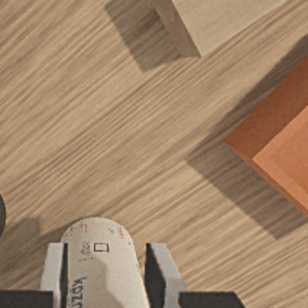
Q1. Depth reading at the surface at (x=281, y=7)?
A1. Roughly 21.6 cm from the viewpoint.

Q2. If I'm looking through this camera, how far away is the surface at (x=100, y=32)?
A2. Estimated at 19.9 cm.

Q3. Depth to the surface at (x=243, y=226), please.
A3. That's 25.1 cm.

Q4. Between the surface at (x=259, y=152) and the surface at (x=292, y=76), which is further from where the shot was taken?
A4. My answer is the surface at (x=292, y=76).

Q5. 12 cm — is the surface at (x=39, y=93) closer than that to the camera?
A5. no

